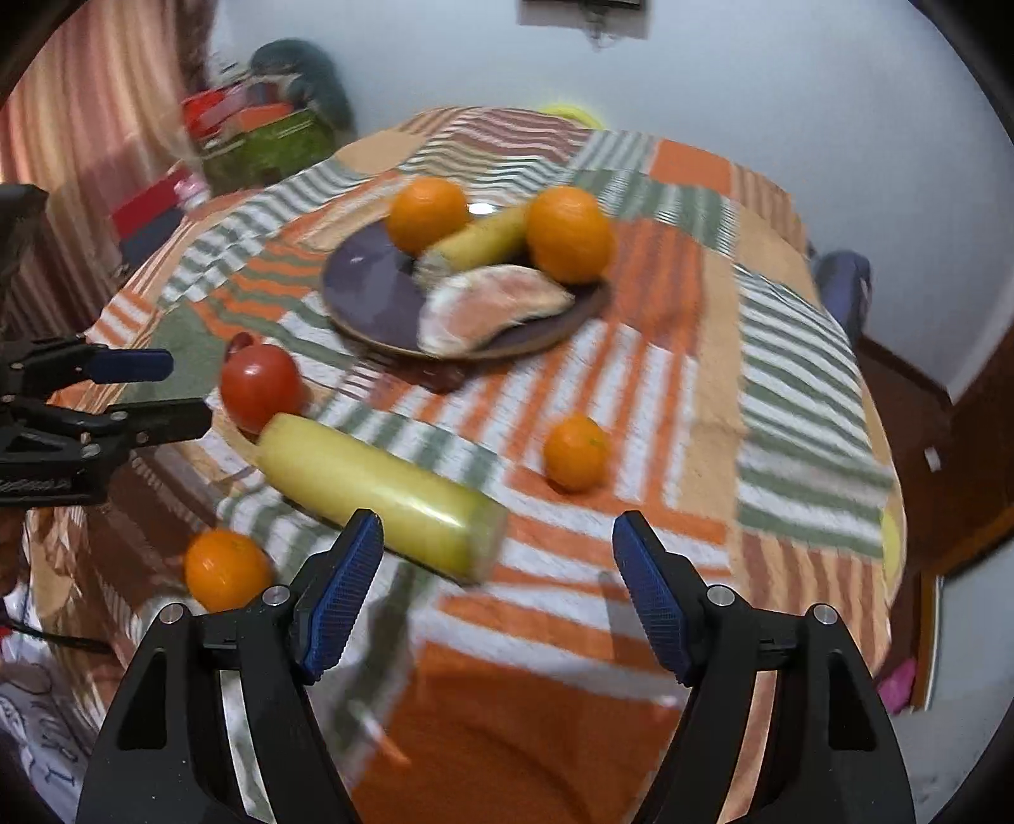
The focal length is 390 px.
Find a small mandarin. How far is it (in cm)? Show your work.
Pixel: (575, 452)
Endpoints: (571, 494), (582, 414)
Span in the image = √((582 - 571)² + (494 - 414)²) = 81 px
Physical span ≈ 3.7 cm
Depth = focal length × physical span / span in the image = 390 × 3.7 / 81 = 17.8 cm
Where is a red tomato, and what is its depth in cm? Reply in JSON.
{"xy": [262, 385], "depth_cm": 16.5}
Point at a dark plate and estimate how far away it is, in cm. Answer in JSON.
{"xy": [368, 292], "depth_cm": 24.4}
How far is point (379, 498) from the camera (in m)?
0.137
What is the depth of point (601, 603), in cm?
13.3
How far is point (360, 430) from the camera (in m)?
0.186
